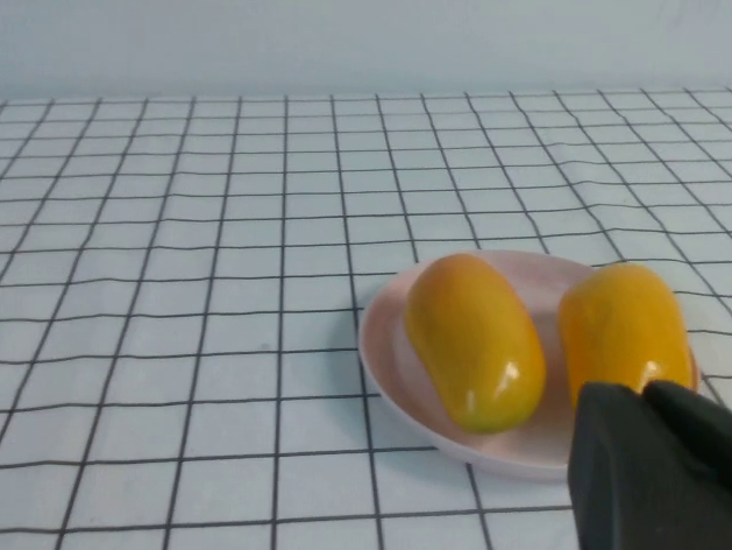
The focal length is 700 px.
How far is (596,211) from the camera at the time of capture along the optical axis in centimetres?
55.1

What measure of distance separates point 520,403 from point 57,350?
0.900 ft

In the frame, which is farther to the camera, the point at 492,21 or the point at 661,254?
the point at 492,21

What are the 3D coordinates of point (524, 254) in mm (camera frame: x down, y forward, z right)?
(-14, 471, 106)

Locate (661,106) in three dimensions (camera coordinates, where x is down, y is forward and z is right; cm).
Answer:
(-17.1, 72.4, 30.0)

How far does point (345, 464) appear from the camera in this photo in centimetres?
35.0

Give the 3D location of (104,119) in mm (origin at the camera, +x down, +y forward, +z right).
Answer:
(-156, 712, -262)

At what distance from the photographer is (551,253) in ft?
1.66

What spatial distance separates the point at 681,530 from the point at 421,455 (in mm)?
293

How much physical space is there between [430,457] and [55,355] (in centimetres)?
23.1

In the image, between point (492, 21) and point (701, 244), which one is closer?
point (701, 244)

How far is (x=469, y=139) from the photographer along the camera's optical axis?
66.5 cm

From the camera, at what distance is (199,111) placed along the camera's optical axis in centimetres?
73.0

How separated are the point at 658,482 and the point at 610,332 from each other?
286 millimetres

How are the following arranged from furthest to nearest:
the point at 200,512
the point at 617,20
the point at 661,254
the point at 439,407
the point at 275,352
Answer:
the point at 617,20 > the point at 661,254 > the point at 275,352 > the point at 439,407 > the point at 200,512

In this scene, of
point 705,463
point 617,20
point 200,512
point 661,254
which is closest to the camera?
point 705,463

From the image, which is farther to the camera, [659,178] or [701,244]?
[659,178]

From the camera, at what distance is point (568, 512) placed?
1.066ft

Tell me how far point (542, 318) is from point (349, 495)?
177 millimetres

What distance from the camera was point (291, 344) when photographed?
42.5 cm

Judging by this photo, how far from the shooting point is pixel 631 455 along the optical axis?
8.6cm

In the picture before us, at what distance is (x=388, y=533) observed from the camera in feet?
1.04

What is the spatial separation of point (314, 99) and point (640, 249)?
39.2 cm
